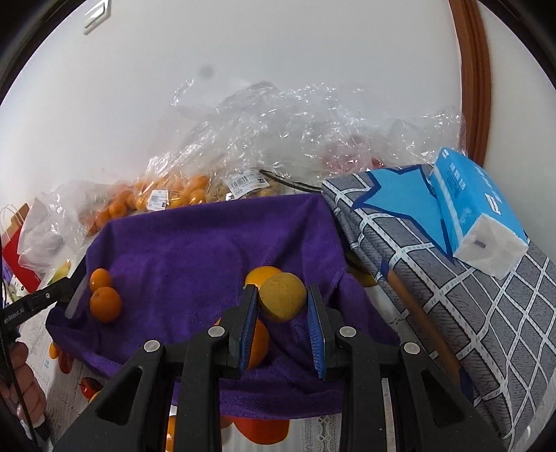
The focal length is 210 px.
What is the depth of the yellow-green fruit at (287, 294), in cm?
10.5
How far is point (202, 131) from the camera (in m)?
0.327
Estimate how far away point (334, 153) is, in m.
0.304
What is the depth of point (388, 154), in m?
0.307
